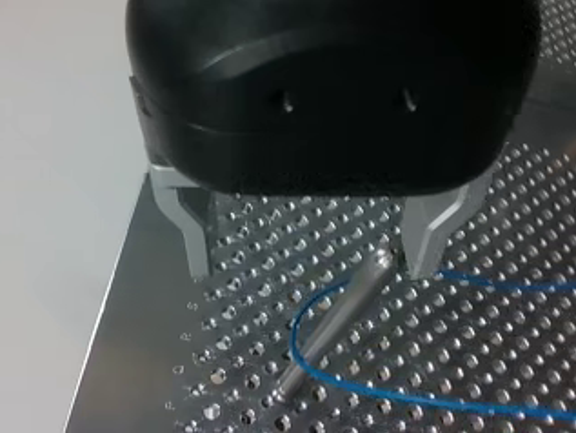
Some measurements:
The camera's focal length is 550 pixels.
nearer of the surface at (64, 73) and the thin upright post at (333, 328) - the thin upright post at (333, 328)
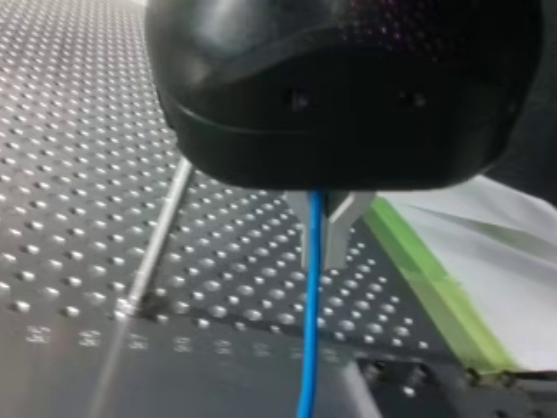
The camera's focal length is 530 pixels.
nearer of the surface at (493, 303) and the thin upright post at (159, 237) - the thin upright post at (159, 237)
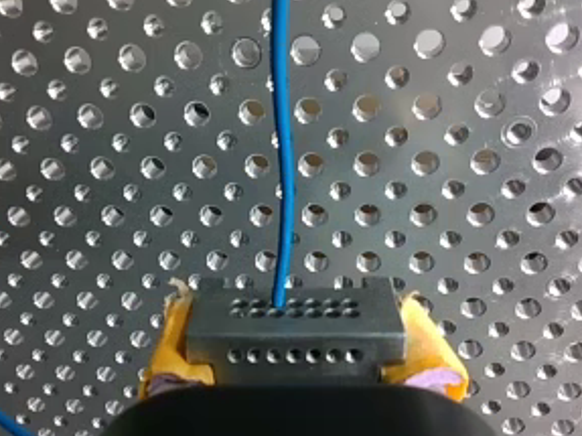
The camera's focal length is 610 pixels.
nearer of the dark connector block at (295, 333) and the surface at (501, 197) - the dark connector block at (295, 333)
